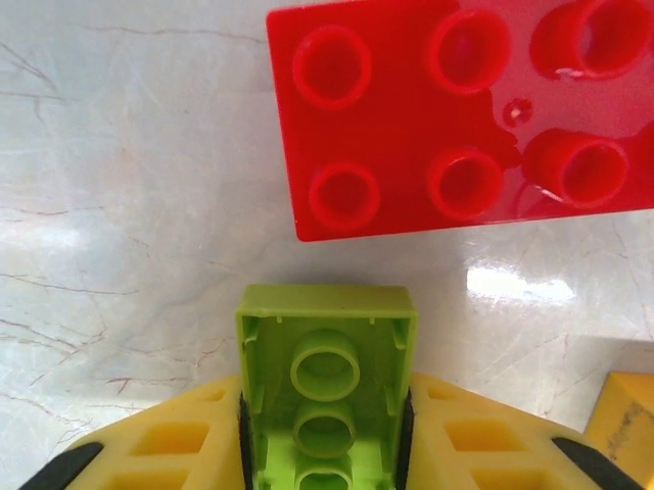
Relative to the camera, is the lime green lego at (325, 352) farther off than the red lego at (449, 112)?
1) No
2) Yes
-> 2) Yes
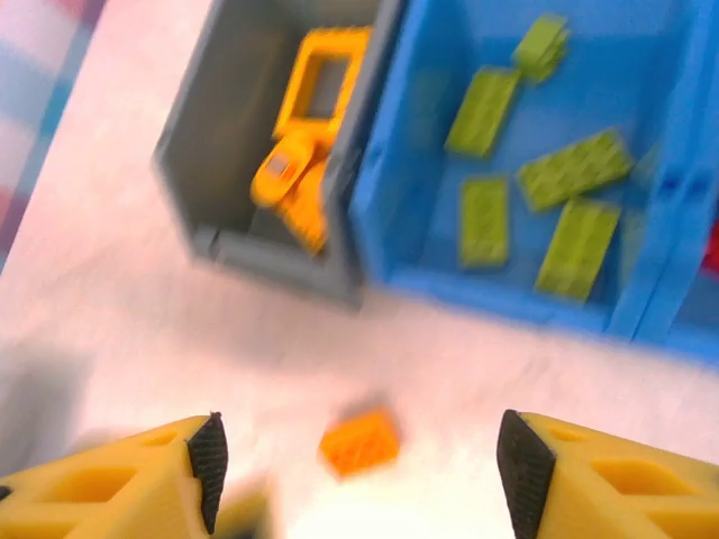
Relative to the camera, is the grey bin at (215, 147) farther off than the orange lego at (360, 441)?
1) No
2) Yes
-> 2) Yes
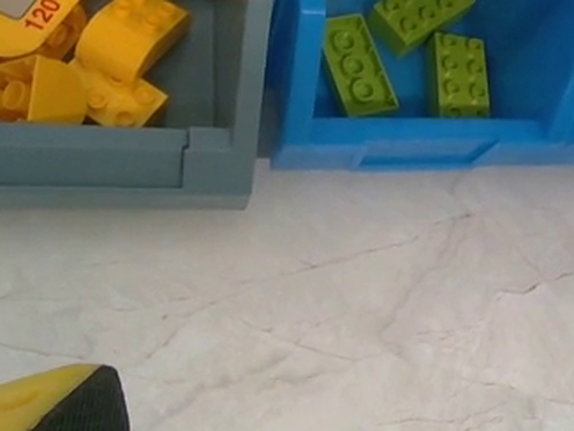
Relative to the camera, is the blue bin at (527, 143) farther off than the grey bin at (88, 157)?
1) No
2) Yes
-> 2) Yes
